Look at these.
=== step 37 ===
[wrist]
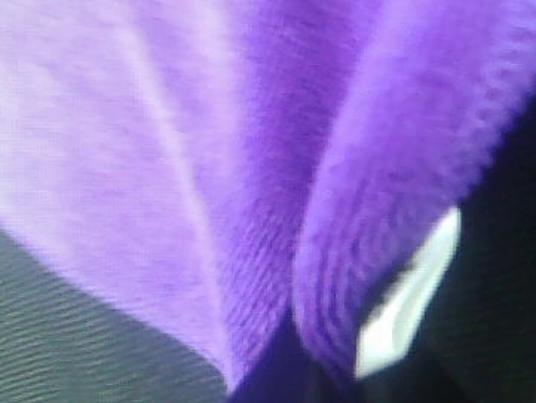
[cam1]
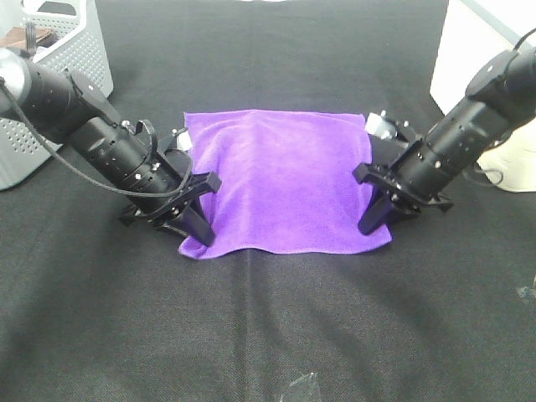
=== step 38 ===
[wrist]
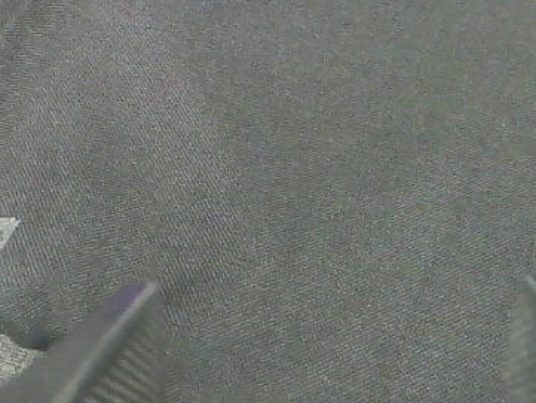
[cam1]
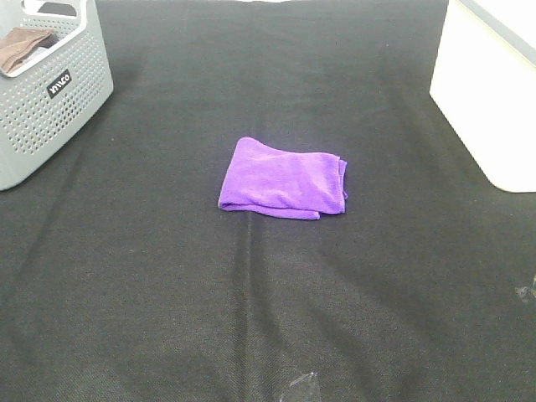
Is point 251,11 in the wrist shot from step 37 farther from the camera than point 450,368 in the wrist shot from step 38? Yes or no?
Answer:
no
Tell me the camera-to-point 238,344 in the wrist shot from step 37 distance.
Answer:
15.0 centimeters
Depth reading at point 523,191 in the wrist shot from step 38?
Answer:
37.9 centimeters
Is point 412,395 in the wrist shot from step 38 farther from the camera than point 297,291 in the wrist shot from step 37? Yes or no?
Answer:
yes
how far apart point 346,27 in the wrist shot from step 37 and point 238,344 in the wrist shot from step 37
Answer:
6.6 centimeters
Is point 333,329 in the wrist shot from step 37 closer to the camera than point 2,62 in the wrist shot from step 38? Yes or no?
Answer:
yes
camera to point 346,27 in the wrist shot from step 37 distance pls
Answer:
12.2 centimeters
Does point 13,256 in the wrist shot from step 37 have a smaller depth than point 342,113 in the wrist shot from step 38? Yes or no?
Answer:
yes
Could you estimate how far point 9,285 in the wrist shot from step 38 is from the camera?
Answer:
37.0 centimeters
